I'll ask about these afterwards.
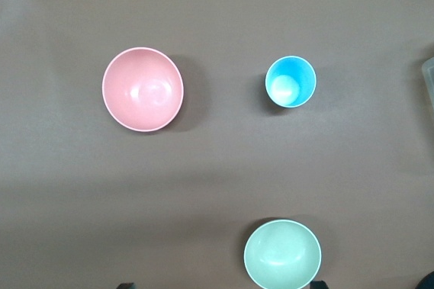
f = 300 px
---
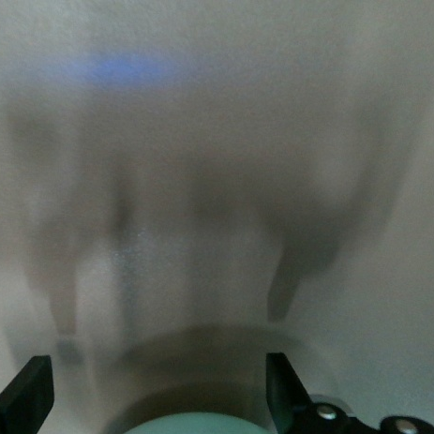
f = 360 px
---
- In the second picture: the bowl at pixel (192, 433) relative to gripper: Right: 1.4 cm; down: 3.4 cm; back: 0.4 cm
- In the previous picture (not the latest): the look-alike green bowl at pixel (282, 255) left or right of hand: Right
